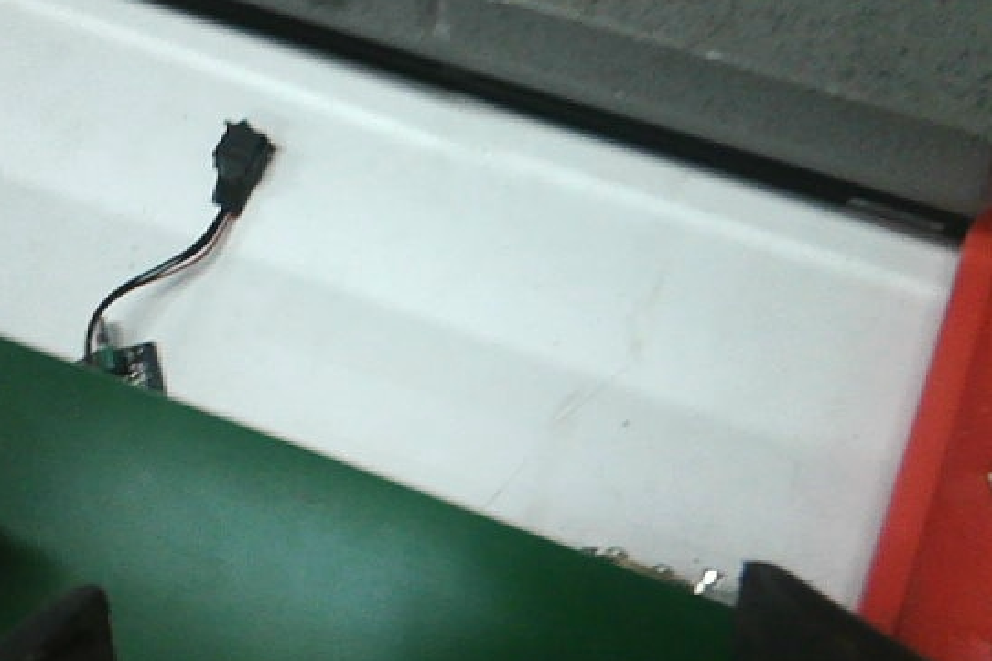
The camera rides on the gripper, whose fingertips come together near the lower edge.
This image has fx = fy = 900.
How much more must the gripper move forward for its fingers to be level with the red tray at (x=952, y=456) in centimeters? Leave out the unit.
22.5
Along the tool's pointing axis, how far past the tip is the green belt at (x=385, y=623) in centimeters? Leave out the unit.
15.5
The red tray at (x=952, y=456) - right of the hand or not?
yes
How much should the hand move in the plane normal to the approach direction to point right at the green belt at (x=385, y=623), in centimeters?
left by 1.4, then down by 10.3
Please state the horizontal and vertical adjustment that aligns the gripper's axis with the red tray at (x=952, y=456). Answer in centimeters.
right by 20.3, then down by 7.4
